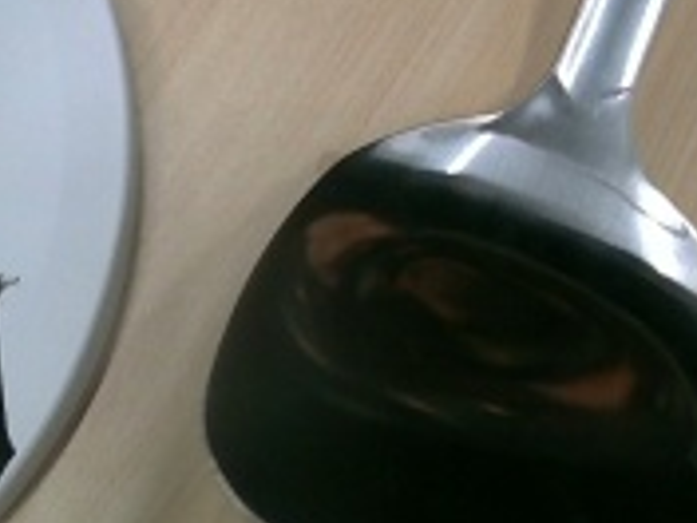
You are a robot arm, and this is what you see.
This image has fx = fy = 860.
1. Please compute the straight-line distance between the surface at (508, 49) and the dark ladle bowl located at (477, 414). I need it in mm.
81
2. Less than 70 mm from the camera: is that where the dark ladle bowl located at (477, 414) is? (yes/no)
No
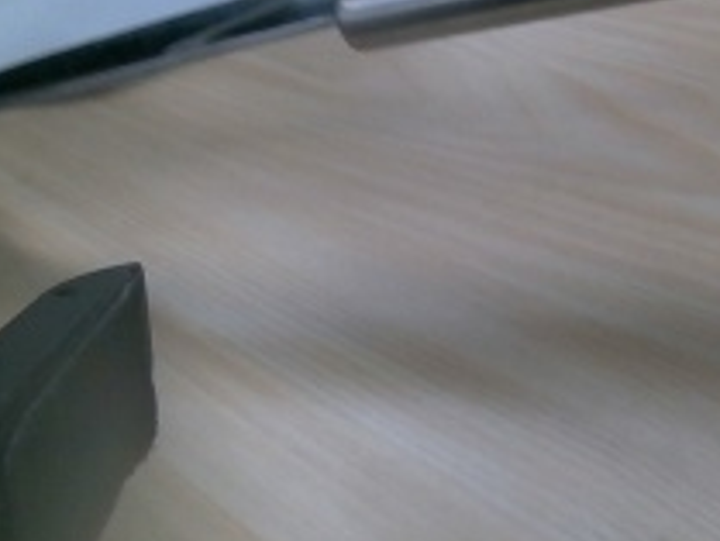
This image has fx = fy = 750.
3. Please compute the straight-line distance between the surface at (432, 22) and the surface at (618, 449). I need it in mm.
94
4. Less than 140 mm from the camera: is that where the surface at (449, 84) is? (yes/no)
No
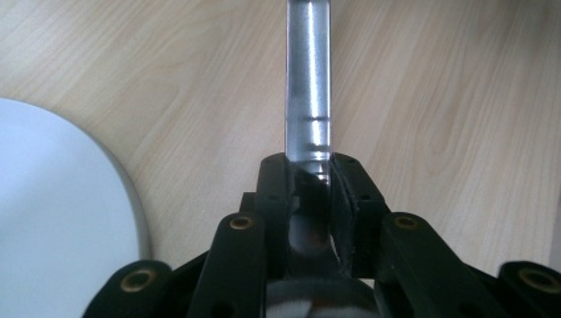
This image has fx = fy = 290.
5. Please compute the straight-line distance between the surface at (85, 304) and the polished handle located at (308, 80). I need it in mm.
139
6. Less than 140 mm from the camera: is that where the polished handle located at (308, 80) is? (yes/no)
Yes
